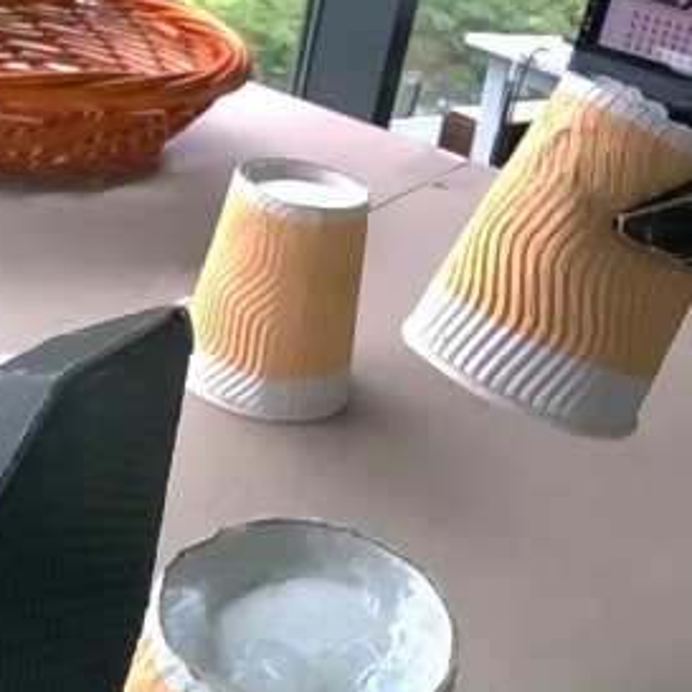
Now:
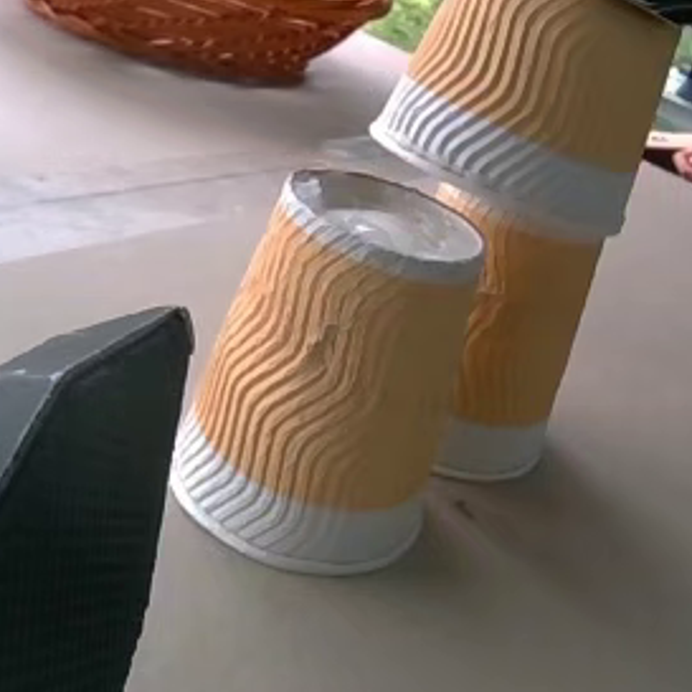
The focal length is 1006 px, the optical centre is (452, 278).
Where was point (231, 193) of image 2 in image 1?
hidden
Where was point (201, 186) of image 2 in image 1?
hidden
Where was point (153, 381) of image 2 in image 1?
on the gripper
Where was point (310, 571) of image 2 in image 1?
out of view
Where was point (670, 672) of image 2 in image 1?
out of view
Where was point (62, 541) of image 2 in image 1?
on the gripper
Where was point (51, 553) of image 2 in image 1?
on the gripper
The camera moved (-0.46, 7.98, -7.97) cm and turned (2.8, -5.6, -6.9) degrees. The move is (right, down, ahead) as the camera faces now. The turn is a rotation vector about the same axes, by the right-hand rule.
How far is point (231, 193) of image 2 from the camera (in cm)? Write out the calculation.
Same point in image 1: hidden, so can't triangulate
Depth by eye ~ 45.2 cm
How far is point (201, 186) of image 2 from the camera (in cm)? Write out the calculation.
Same point in image 1: hidden, so can't triangulate
Depth by eye ~ 44.9 cm
